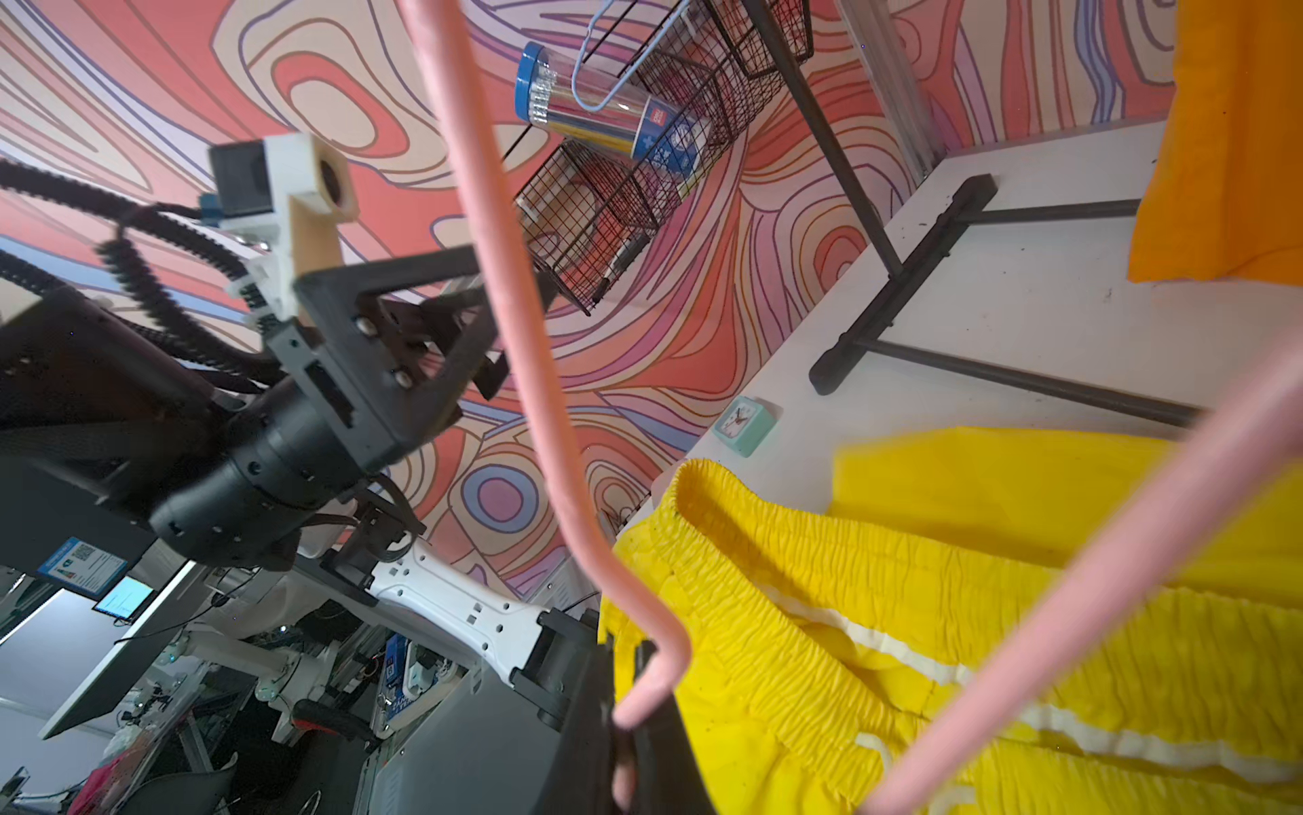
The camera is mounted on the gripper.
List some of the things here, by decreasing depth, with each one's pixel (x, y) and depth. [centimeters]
- small teal clock: [742, 426]; 58.1 cm
- black metal rack: [966, 209]; 54.9 cm
- clear plastic jar: [637, 125]; 47.1 cm
- yellow shorts: [824, 646]; 24.8 cm

